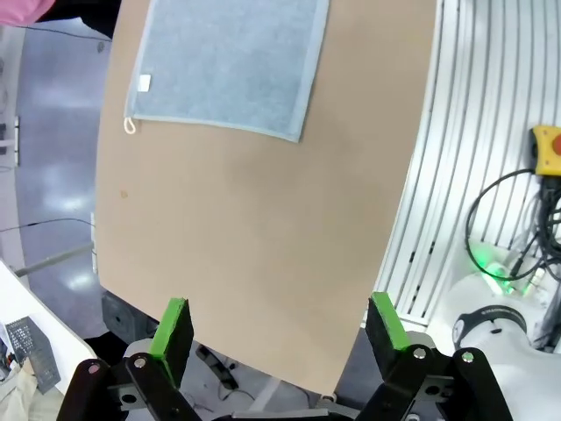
Which sits closer to the camera, the point at (294, 141) or the point at (409, 202), in this frame?
Answer:
point at (294, 141)
Farther one, the point at (517, 146) or the point at (66, 248)?
Answer:
point at (66, 248)
How far do you reckon the point at (333, 295) is from the point at (294, 141) (centimetres)?
Answer:
23.4
